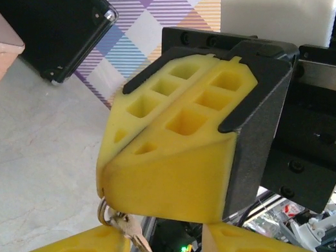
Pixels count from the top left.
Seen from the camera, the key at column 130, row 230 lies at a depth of 84 millimetres.
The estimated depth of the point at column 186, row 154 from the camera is 68 millimetres.
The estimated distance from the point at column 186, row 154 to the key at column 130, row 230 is 37 millimetres.
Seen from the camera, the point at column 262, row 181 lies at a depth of 127 millimetres.
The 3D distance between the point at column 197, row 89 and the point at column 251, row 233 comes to 49 millimetres.
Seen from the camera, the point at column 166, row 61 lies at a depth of 106 millimetres.
